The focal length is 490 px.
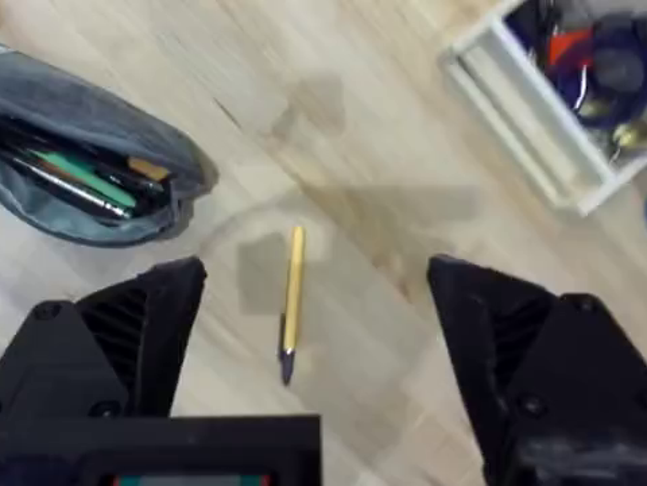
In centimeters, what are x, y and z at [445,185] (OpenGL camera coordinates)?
(11.0, 5.2, -44.7)

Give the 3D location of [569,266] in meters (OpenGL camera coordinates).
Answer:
(0.229, -0.022, -0.465)

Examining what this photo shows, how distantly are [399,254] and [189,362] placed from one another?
21.3 cm

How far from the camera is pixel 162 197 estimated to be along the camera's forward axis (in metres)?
0.398

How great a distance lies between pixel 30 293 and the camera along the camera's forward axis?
1.387 ft

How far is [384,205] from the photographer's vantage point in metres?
0.443

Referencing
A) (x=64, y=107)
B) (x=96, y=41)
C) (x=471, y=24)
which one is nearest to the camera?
(x=64, y=107)

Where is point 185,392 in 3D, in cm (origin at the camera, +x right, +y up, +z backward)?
(-12.5, -13.5, -44.5)

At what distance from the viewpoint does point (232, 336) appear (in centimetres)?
44.3

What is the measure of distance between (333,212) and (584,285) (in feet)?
0.808

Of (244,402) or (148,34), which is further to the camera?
(244,402)

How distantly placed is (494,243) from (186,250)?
278mm

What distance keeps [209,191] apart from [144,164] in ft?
0.195

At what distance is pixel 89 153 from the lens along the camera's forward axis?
377 millimetres

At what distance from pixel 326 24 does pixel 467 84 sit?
132 mm

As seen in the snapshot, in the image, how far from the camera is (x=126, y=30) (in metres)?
0.408

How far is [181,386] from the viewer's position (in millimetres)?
444

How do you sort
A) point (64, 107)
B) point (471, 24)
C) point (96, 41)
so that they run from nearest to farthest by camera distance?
1. point (64, 107)
2. point (96, 41)
3. point (471, 24)

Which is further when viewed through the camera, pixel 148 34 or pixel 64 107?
pixel 148 34

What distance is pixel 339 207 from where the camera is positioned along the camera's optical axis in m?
0.439

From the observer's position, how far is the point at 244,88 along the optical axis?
42.2cm

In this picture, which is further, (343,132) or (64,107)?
(343,132)
